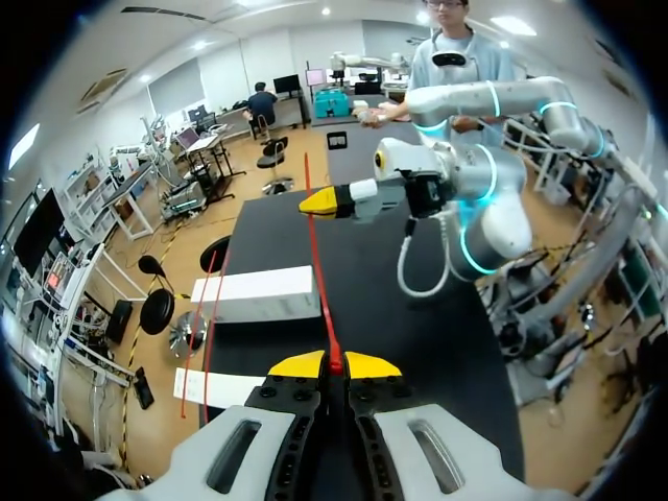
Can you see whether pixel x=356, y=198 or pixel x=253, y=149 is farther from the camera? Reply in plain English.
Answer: Pixel x=253, y=149 sits farther back.
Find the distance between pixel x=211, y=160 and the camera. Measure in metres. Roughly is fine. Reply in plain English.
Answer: The camera is 3.1 metres from pixel x=211, y=160.
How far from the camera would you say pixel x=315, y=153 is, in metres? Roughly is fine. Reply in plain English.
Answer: I'd say 2.9 metres.
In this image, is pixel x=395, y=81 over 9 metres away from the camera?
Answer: No
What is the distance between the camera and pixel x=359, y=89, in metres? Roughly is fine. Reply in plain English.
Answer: Around 2.7 metres.
